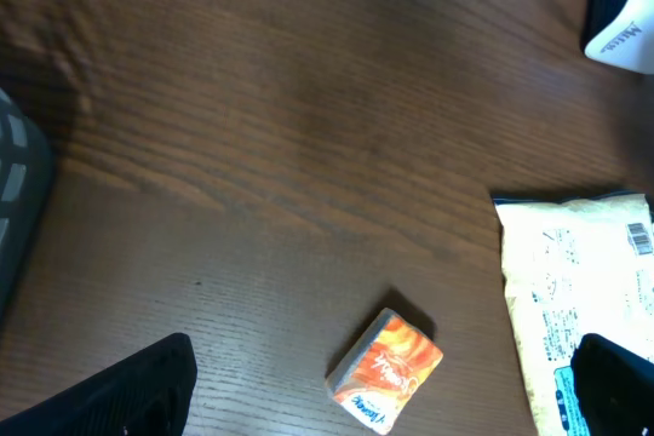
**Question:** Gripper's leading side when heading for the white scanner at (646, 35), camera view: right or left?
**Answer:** right

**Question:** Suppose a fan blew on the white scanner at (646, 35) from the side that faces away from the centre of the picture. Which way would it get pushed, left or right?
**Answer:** left

